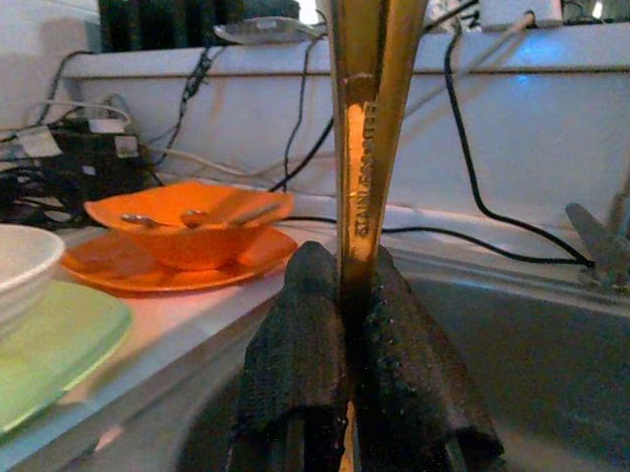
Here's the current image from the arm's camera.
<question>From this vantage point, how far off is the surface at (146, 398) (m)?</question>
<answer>0.220 metres.</answer>
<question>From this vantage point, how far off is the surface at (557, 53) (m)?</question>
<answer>0.376 metres.</answer>
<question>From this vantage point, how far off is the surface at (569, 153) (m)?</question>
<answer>0.401 metres.</answer>
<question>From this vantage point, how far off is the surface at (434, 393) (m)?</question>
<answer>0.057 metres.</answer>
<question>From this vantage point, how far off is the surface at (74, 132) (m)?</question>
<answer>0.617 metres.</answer>
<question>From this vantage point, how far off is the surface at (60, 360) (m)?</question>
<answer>0.227 metres.</answer>
